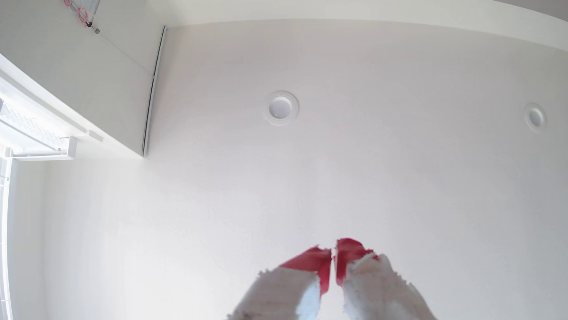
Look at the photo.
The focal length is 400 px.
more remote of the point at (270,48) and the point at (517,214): The point at (270,48).
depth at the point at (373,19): 1010 mm.
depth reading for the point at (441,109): 934 mm.
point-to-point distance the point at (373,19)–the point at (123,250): 923 mm.
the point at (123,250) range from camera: 965 mm.
